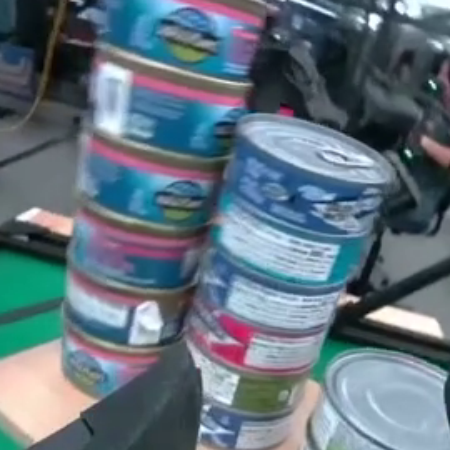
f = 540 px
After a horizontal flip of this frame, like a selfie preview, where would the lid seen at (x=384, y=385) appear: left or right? left
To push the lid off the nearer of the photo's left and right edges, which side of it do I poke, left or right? left
